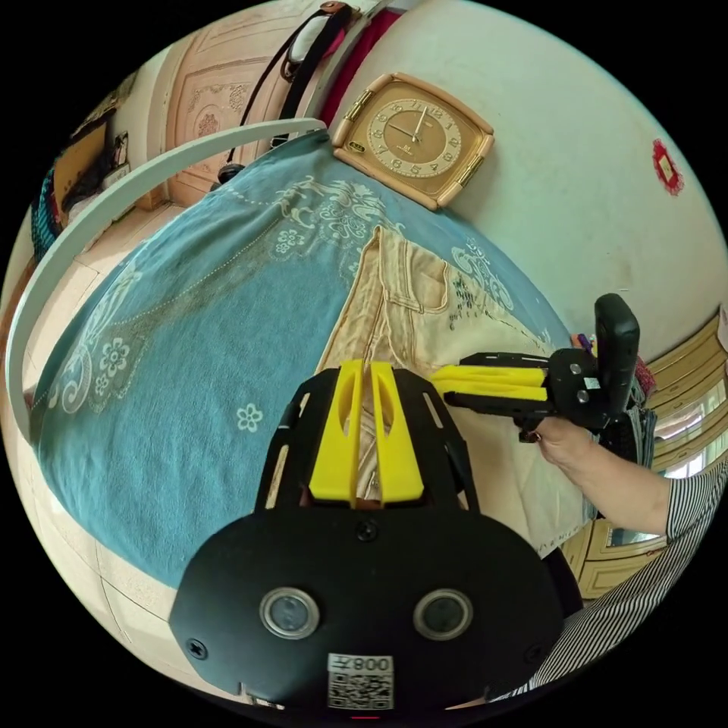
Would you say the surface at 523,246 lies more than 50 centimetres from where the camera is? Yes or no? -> yes
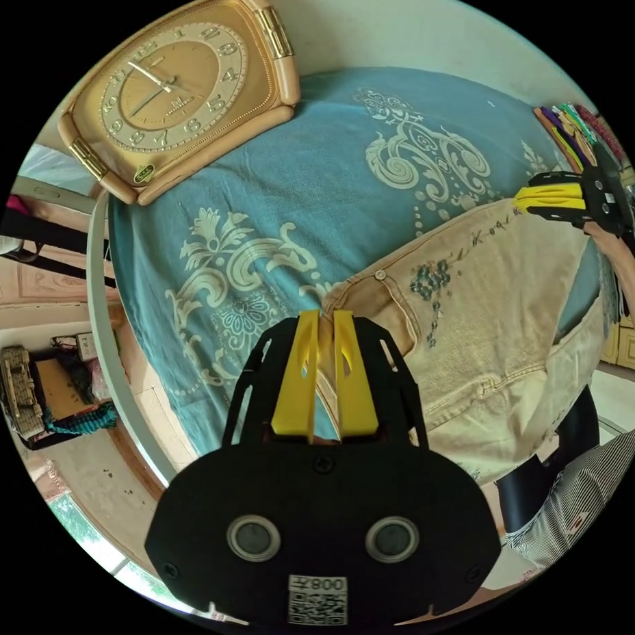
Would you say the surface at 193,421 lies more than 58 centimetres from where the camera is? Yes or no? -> no
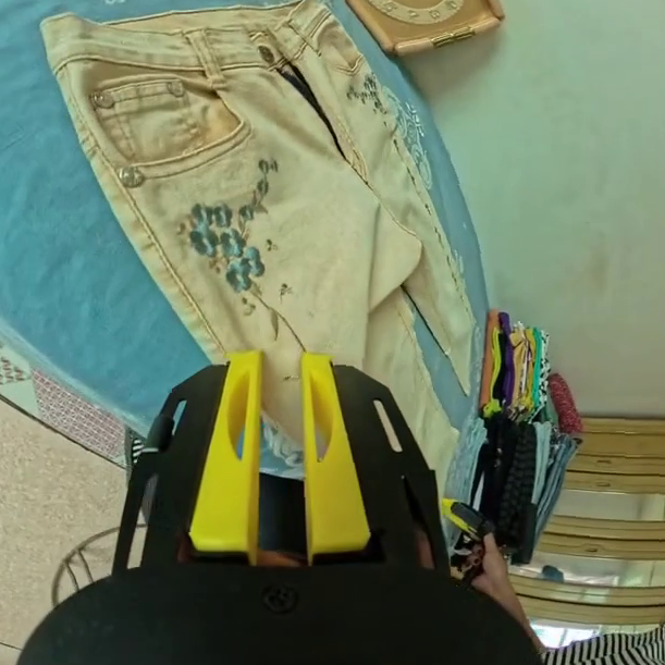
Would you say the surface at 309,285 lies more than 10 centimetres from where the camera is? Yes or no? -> yes
